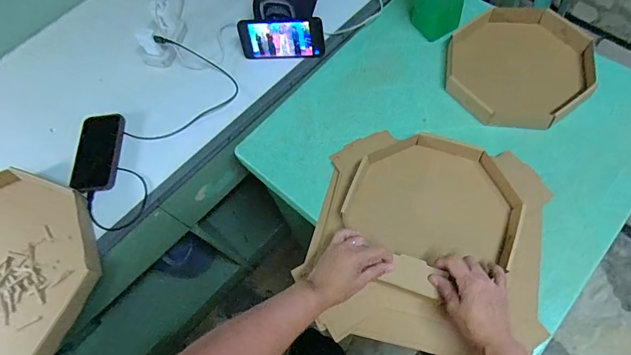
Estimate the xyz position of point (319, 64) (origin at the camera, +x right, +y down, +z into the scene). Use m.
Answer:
(0.008, -0.231, 0.783)

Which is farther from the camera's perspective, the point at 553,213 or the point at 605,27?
the point at 605,27

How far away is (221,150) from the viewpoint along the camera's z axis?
75.0cm

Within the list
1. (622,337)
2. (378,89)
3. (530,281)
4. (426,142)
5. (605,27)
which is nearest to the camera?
(530,281)

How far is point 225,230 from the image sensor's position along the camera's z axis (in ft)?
4.364

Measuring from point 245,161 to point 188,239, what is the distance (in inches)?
20.01

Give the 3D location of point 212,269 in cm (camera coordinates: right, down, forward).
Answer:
(-33.2, 29.8, 123.8)

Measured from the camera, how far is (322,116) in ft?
2.411

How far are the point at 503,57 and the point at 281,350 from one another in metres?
0.735

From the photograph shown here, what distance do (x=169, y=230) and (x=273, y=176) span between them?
0.906 feet

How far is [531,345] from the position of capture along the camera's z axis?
0.517m

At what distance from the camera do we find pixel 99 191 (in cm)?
70.8

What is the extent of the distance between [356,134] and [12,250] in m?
0.638

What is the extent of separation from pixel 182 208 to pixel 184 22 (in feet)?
1.334

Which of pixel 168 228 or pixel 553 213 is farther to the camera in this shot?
pixel 168 228

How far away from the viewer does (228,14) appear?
0.868 metres

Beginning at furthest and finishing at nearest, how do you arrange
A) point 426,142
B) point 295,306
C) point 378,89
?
point 378,89 > point 426,142 > point 295,306

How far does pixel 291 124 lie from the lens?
2.405 feet

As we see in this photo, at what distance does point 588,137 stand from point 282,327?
2.050 ft

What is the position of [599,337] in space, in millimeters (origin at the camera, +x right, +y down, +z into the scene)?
(858, 485, 1102)

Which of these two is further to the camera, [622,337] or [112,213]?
[622,337]

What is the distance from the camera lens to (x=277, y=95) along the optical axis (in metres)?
0.763

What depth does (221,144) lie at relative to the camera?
74.2 centimetres
